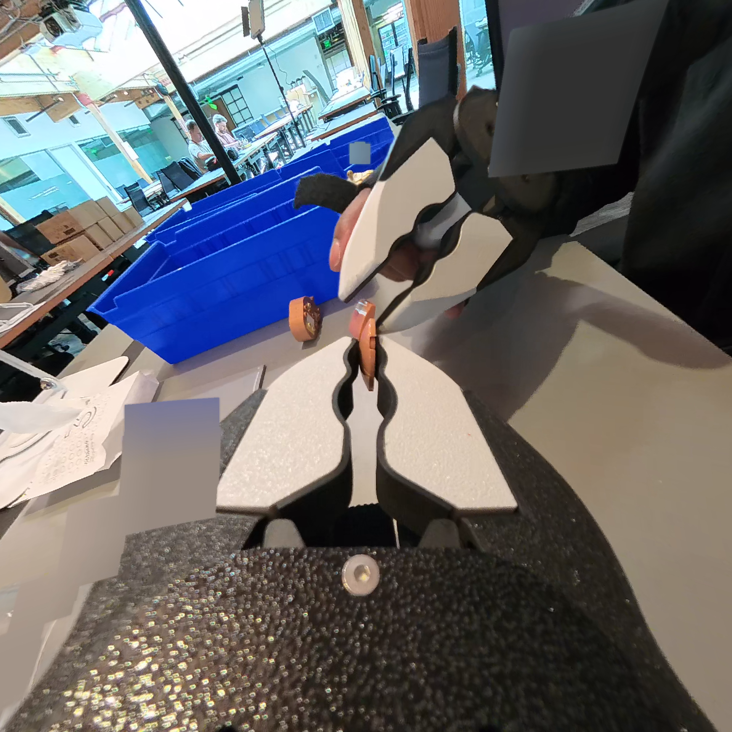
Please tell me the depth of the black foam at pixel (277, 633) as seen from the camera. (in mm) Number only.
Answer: 43
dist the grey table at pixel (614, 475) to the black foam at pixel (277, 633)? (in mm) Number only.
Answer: 174
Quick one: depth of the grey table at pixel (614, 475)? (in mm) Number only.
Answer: 152
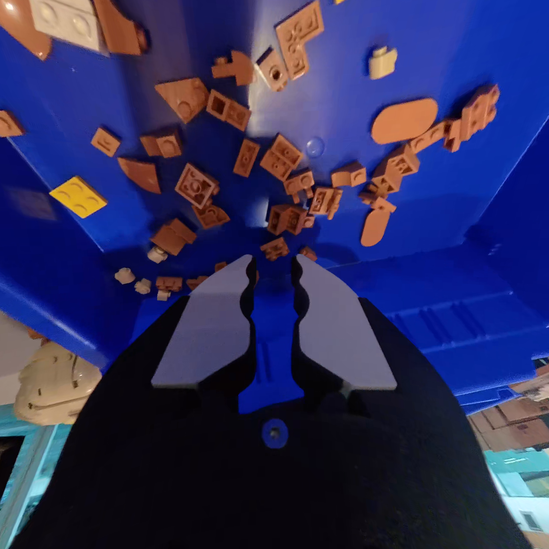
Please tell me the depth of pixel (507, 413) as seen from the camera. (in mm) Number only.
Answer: 1656
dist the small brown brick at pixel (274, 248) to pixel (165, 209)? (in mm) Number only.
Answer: 68
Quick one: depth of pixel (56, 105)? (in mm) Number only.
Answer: 90
